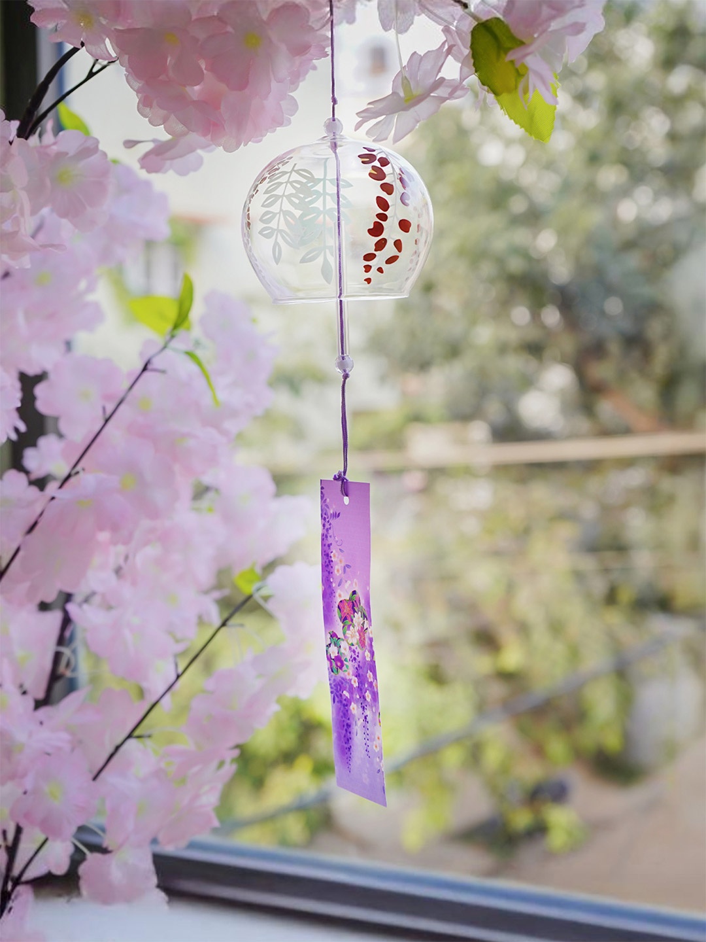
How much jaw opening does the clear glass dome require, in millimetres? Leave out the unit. 80
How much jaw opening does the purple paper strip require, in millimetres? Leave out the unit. 20
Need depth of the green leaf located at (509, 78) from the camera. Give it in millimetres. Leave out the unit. 541
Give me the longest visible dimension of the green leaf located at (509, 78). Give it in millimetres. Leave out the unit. 53
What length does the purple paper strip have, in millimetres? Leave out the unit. 139
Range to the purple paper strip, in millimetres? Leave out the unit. 605
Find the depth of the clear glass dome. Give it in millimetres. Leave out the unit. 583
